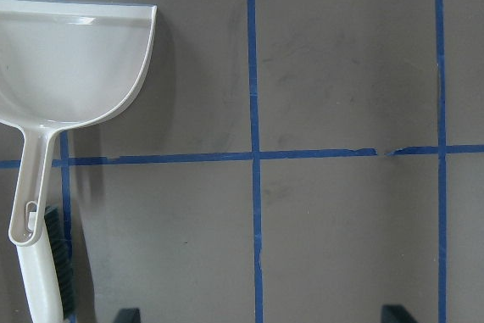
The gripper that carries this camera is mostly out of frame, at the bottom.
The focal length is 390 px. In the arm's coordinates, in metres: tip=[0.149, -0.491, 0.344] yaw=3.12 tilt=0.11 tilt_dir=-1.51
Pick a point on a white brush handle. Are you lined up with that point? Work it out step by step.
White brush handle: at (36, 262)
Where the gripper would land: (243, 223)
Offset right in the picture ~ -0.241 m
Offset up in the picture ~ -0.035 m
Picture right, in the arm's axes = (cos(yaw), sin(yaw)) = (cos(3.12), sin(3.12)) = (-1.000, 0.022)
Picture up, in the arm's axes = (-sin(yaw), cos(yaw)) = (-0.022, -1.000)
Move = offset right * picture right + offset up * picture up = -0.241 * (-1.000, 0.022) + (-0.035) * (-0.022, -1.000) = (0.242, 0.030) m
New position = tip + move = (0.149, -0.491) + (0.242, 0.030) = (0.391, -0.461) m
Distance to move = sqrt(0.242**2 + 0.030**2) = 0.244 m
Lined up (within 0.02 m)? 0.244 >= 0.02, so no
